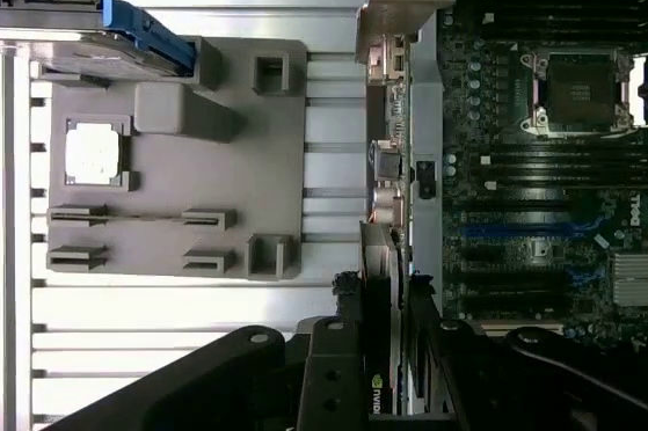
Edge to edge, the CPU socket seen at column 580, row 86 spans 8cm.
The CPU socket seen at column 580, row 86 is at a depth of 38cm.
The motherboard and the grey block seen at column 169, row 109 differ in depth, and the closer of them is the grey block.
